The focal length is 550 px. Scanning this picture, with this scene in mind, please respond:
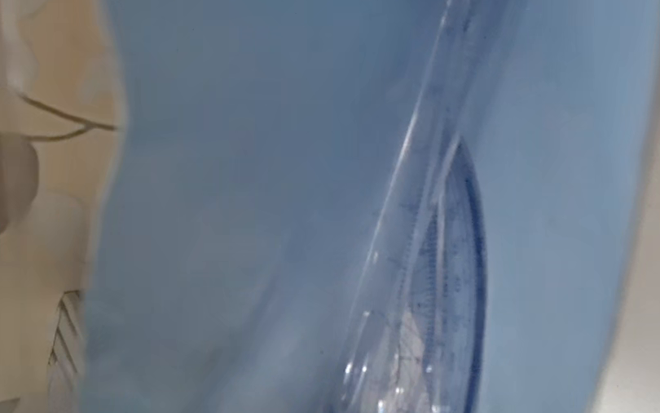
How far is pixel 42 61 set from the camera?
1.788 feet

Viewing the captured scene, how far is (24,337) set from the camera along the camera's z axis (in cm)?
65.6

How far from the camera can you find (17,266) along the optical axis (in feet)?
2.02

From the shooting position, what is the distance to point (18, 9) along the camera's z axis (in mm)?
518

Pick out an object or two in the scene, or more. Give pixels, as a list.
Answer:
- blue paper insert (280, 104)
- transparent rulers (416, 349)
